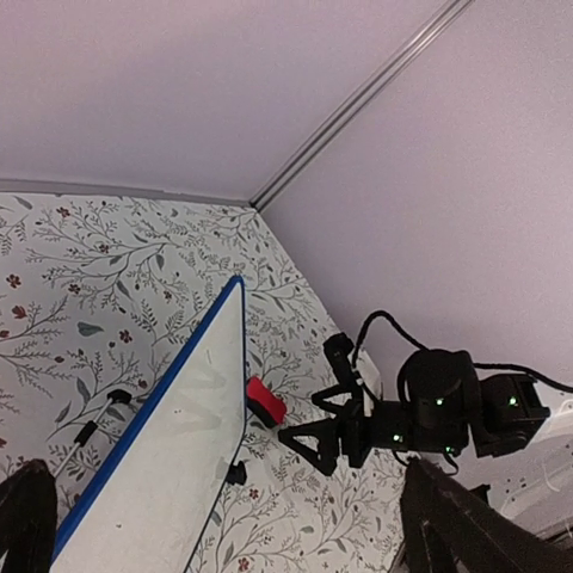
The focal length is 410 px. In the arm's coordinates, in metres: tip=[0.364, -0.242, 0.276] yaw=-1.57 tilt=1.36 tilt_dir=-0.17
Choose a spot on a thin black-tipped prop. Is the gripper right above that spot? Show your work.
Thin black-tipped prop: pixel (94, 423)
Going straight down, the gripper lands at: (80, 538)
Error right in the image ≈ 0.046 m
Error up in the image ≈ 0.143 m
Image right, in the arm's axes = (cos(yaw), sin(yaw)) = (cos(-1.57), sin(-1.57)) = (0.001, -1.000)
Image up, in the arm's axes = (-sin(yaw), cos(yaw)) = (1.000, 0.001)
Move = error right × image right + error up × image up = 0.046 × (0.001, -1.000) + 0.143 × (1.000, 0.001) = (0.143, -0.046) m
Target = tip + move = (0.364, -0.242) + (0.143, -0.046) = (0.507, -0.288) m
Distance to move = √(0.143² + (-0.046)²) = 0.150 m
Lined up (within 0.02 m)? 0.150 ≥ 0.02, so no
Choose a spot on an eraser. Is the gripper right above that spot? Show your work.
Eraser: pixel (266, 400)
Going straight down, the gripper lands at: (80, 538)
Error right in the image ≈ 0.257 m
Error up in the image ≈ 0.246 m
Image right, in the arm's axes = (cos(yaw), sin(yaw)) = (cos(-1.57), sin(-1.57)) = (0.001, -1.000)
Image up, in the arm's axes = (-sin(yaw), cos(yaw)) = (1.000, 0.001)
Move = error right × image right + error up × image up = 0.257 × (0.001, -1.000) + 0.246 × (1.000, 0.001) = (0.246, -0.257) m
Target = tip + move = (0.364, -0.242) + (0.246, -0.257) = (0.610, -0.499) m
Distance to move = √(0.246² + (-0.257)²) = 0.356 m
Lined up (within 0.02 m)? 0.356 ≥ 0.02, so no
